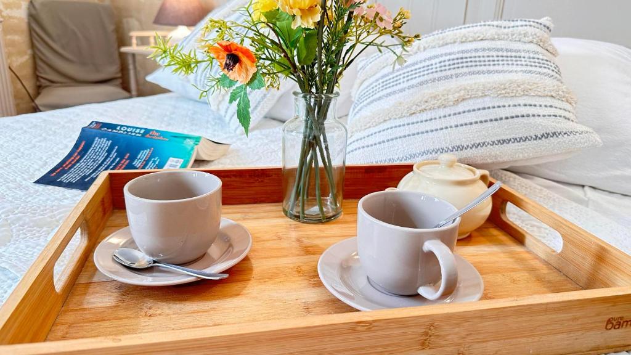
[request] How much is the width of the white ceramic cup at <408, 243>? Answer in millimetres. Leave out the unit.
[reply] 95
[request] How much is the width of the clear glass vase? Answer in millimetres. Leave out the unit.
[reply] 72
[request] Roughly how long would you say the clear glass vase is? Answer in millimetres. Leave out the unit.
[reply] 149
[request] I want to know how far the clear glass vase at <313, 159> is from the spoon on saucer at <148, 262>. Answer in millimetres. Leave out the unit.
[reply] 225
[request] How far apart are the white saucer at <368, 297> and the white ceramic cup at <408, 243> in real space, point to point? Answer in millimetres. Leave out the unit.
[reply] 69
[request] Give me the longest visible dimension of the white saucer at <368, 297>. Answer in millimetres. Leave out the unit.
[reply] 153
